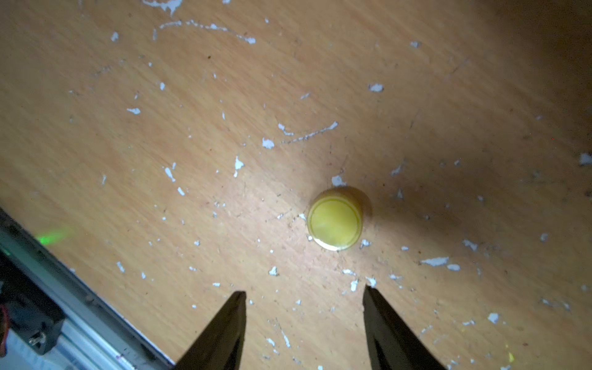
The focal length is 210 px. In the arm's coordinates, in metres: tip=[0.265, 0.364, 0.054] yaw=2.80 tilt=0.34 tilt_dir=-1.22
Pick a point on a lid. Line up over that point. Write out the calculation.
Lid: at (335, 221)
Spot straight below the gripper: (316, 248)
Error right in the picture: about 0.013 m
Error up in the picture: about 0.024 m
Picture right, in the arm's axes = (cos(yaw), sin(yaw)) = (cos(2.80), sin(2.80)) = (-0.942, 0.335)
Picture up, in the arm's axes = (-sin(yaw), cos(yaw)) = (-0.335, -0.942)
Move = error right * picture right + error up * picture up = 0.013 * (-0.942, 0.335) + 0.024 * (-0.335, -0.942) = (-0.020, -0.018) m
New position = tip + move = (0.265, 0.364) + (-0.020, -0.018) = (0.245, 0.346) m
Length of the move = sqrt((-0.020)^2 + (-0.018)^2) = 0.027 m
Already lined up (within 0.02 m)? 0.027 >= 0.02, so no
